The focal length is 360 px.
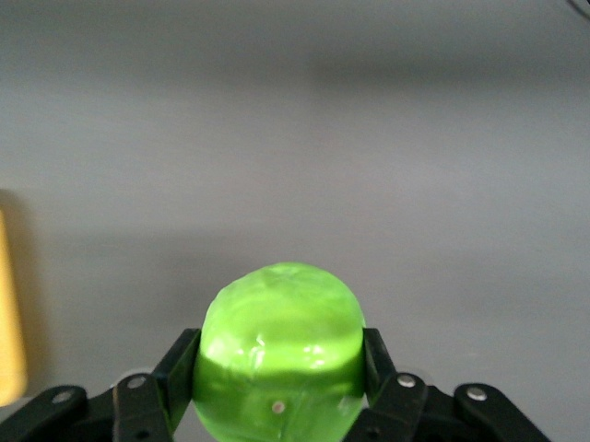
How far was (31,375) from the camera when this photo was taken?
1.442 ft

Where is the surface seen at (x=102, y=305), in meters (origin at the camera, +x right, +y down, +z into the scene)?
(-0.232, 0.099, 0.423)

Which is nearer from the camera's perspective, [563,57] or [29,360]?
[563,57]

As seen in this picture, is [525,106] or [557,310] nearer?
[525,106]

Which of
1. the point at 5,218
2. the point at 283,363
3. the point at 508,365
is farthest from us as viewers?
the point at 508,365

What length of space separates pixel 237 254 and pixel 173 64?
217 millimetres

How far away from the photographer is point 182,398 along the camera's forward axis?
129mm

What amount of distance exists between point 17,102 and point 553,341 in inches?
26.53

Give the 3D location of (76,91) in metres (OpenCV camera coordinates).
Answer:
(-0.239, -0.141, 0.381)

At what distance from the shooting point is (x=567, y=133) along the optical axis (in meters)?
0.386

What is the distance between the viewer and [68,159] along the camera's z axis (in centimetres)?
39.3

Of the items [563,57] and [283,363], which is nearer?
[283,363]

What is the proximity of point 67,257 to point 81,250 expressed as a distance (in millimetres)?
20

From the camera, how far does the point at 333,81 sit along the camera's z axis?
37.9cm

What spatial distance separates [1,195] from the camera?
401 mm

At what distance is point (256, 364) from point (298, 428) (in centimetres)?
2.7

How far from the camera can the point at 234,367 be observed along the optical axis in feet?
0.399

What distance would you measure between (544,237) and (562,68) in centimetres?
18.3

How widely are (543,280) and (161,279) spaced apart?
0.447 metres

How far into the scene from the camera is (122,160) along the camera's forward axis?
393 mm

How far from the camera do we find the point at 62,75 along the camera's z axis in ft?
1.243

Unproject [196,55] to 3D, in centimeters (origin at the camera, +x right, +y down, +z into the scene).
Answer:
(-10.6, -17.7, 37.5)

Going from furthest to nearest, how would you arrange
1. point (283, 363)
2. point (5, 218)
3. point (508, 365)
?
point (508, 365), point (5, 218), point (283, 363)
